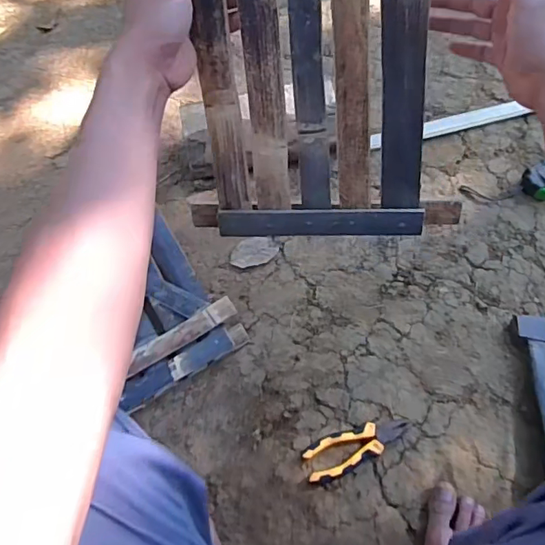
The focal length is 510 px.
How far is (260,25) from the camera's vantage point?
0.42m

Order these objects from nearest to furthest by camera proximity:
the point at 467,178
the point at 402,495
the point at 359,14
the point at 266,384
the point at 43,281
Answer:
the point at 43,281 < the point at 359,14 < the point at 402,495 < the point at 266,384 < the point at 467,178

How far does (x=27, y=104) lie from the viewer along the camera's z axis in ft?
3.65

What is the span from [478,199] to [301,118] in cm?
54.8

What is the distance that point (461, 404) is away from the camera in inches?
29.40

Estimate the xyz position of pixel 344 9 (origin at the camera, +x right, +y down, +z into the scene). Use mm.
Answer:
(61, -221, 401)

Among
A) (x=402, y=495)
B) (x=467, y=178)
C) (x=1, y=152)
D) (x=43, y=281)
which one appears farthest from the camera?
(x=1, y=152)

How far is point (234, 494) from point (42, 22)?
114.6 cm

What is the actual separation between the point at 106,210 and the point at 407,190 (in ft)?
0.93

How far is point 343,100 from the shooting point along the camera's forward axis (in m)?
0.45

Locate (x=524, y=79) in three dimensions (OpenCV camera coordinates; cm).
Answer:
(21.0, -16.0, 39.3)

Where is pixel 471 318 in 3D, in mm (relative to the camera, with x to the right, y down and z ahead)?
(317, 70, 801)

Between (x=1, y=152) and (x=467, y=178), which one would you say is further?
(x=1, y=152)

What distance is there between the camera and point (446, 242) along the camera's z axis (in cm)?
86.3

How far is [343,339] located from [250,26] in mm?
509

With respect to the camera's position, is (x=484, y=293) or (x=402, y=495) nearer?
(x=402, y=495)

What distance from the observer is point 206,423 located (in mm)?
799

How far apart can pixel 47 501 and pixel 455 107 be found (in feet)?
3.18

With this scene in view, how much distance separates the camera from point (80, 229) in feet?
1.13

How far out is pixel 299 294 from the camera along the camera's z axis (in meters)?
0.85

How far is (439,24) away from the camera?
1.558ft

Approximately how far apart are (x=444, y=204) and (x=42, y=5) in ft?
4.10

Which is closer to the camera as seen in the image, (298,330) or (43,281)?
(43,281)
